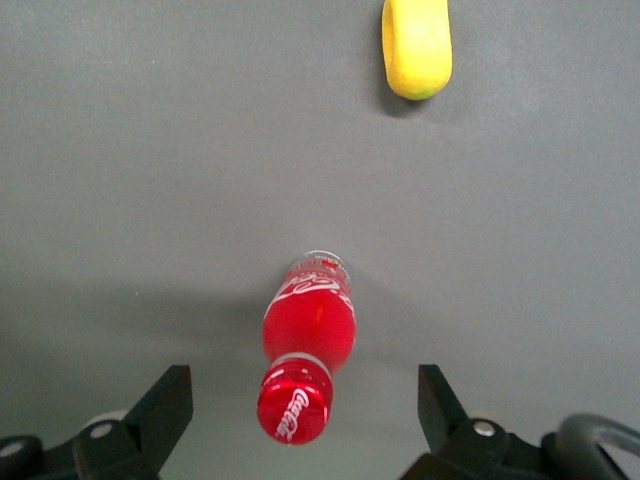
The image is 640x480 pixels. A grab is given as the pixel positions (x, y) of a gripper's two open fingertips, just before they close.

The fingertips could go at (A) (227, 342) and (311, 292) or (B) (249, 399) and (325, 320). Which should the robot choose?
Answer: B

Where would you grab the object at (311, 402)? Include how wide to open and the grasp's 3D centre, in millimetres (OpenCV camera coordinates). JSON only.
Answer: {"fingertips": [[242, 363], [356, 380]], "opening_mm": 49, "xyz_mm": [-11, 56, 163]}

